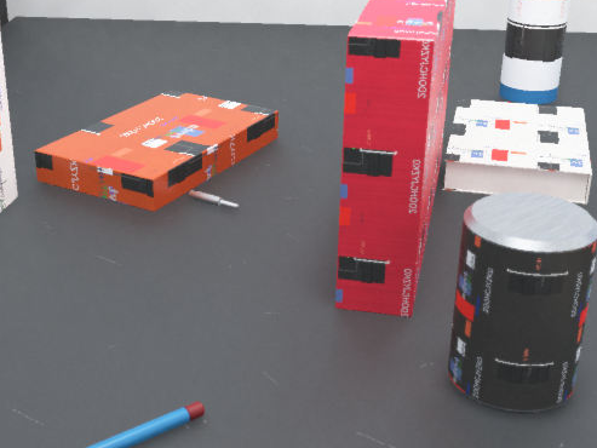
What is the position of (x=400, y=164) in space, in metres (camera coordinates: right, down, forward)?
(0.064, -0.038, 0.632)

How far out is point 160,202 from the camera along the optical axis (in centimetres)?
82.6

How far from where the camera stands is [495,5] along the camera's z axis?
138.5cm

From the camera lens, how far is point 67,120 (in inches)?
40.34

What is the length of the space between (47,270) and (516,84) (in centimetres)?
59.3

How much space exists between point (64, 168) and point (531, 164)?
400 mm

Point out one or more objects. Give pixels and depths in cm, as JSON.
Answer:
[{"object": "pen", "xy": [118, 442], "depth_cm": 53.2}, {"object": "box", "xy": [156, 149], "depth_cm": 87.1}, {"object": "can", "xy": [521, 300], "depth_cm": 54.5}]

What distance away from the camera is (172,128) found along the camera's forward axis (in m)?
0.920

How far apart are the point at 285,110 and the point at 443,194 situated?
259 mm

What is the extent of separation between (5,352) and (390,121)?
0.925 feet

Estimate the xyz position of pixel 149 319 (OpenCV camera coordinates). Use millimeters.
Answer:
(-100, 64, 665)

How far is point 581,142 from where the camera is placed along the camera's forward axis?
913 mm

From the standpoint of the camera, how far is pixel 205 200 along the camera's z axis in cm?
83.7

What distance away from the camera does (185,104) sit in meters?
0.985

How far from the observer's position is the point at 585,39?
53.48 inches
